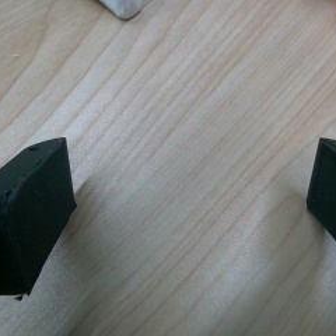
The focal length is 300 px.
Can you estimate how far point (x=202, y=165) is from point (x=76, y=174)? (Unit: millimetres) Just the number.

44

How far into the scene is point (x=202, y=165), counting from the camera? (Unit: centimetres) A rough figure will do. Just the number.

11

